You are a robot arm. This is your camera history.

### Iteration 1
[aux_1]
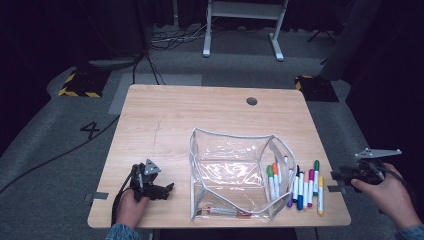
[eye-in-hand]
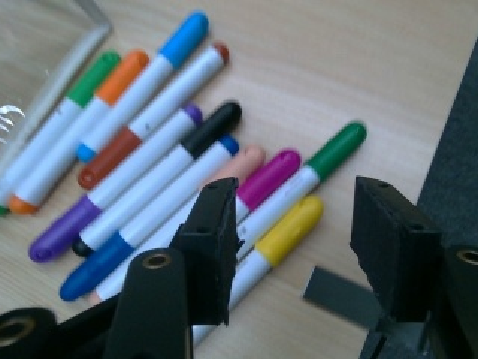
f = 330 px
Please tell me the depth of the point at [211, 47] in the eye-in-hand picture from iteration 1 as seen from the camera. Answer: 23.3cm

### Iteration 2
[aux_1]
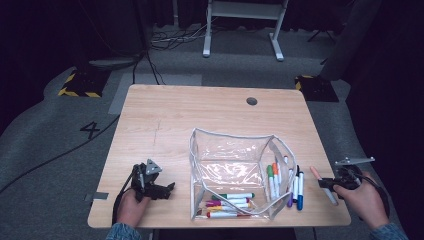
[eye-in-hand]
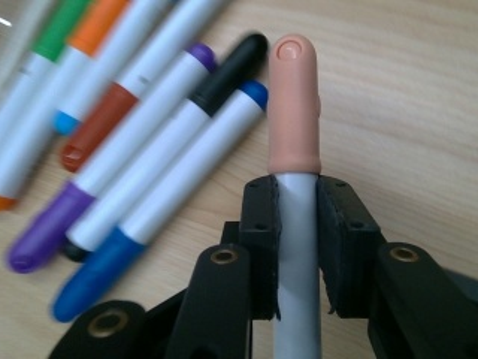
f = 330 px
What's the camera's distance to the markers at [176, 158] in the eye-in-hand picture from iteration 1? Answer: 21.0cm
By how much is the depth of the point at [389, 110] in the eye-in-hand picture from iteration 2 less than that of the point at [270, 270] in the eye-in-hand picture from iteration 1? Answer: 4.7cm
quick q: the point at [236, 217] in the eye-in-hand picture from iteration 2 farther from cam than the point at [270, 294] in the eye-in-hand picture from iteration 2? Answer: Yes
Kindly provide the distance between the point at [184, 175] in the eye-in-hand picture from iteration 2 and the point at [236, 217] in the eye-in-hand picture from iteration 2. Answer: 3.1cm
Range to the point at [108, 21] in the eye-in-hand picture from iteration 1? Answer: 26.2cm
